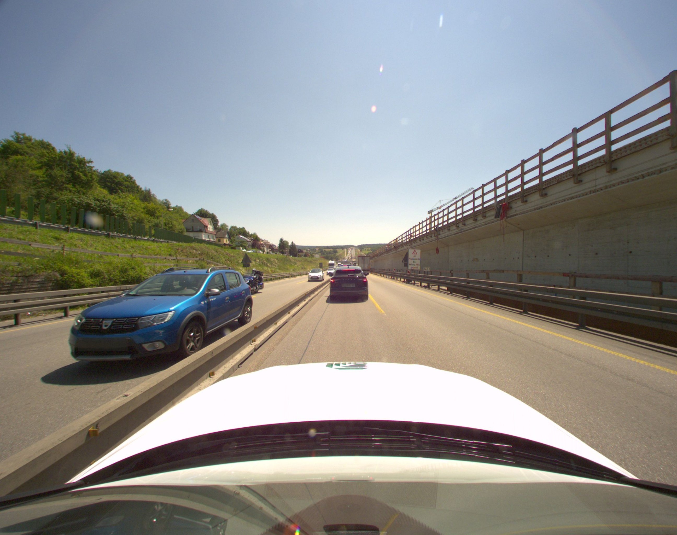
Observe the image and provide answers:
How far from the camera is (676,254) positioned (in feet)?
23.6

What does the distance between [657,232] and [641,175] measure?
189 cm

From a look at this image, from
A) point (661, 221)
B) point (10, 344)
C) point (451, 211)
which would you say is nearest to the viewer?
point (10, 344)

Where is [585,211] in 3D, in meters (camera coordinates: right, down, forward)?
(9.17, -2.03, 9.60)

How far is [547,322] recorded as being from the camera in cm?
666

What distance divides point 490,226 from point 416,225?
1569 cm

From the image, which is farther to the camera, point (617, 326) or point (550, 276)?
point (550, 276)

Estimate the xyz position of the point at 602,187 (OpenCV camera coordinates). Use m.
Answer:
(8.47, -2.53, 8.29)

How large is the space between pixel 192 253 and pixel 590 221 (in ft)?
109

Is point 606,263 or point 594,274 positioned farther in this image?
point 606,263

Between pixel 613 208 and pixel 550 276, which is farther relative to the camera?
pixel 550 276

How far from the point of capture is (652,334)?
17.7ft

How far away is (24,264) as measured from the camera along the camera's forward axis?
922cm

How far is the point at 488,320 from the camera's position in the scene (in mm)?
6955

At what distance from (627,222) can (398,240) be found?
3324 cm

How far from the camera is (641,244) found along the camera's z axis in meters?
8.03

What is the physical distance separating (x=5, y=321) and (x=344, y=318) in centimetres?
1085

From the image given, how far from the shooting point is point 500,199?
1364cm

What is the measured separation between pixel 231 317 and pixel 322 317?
8.62 feet

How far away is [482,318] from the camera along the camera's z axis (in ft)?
23.7

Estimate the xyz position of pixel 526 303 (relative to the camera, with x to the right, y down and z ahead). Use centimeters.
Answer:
(606, 124, 838)

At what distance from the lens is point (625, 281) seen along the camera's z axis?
8531mm

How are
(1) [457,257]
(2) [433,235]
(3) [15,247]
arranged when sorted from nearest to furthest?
(3) [15,247], (1) [457,257], (2) [433,235]
